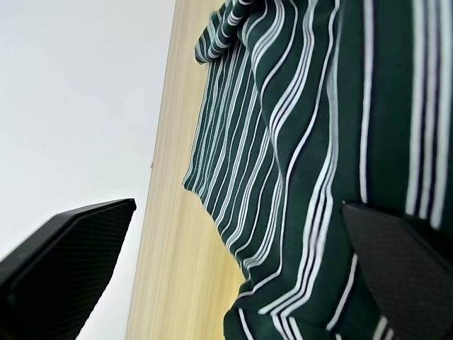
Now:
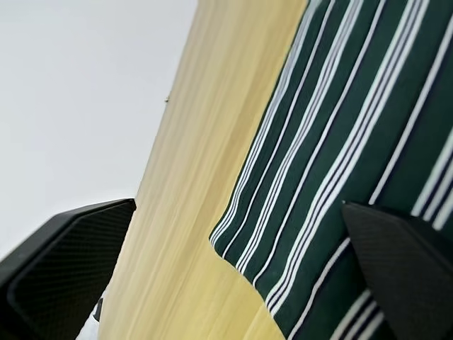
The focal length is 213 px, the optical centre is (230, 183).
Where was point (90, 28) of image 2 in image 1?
[70, 126]
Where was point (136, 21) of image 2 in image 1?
[105, 113]
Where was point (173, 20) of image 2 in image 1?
[133, 105]
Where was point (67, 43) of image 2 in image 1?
[53, 141]
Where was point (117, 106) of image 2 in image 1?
[101, 178]
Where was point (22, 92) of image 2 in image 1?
[21, 186]
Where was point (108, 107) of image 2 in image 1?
[93, 180]
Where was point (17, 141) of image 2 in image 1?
[20, 227]
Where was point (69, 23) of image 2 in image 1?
[52, 126]
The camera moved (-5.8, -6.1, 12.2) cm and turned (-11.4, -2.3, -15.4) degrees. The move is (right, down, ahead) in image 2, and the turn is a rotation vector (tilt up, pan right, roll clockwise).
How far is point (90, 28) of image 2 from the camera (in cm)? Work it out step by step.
In image 1: (70, 126)
Lens distortion: small
Without the rotation = (70, 126) rotated by (11.4, 2.3, 15.4) degrees = (96, 36)
Disparity in y = 36 - 28 = 8 px, too small to triangulate
Depth by eye ≈ 53.3 cm
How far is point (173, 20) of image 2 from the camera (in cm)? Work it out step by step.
In image 1: (133, 105)
Lens distortion: small
Without the rotation = (133, 105) rotated by (11.4, 2.3, 15.4) degrees = (165, 29)
Disparity in y = 29 - 20 = 9 px, too small to triangulate
Depth by eye ≈ 59.9 cm
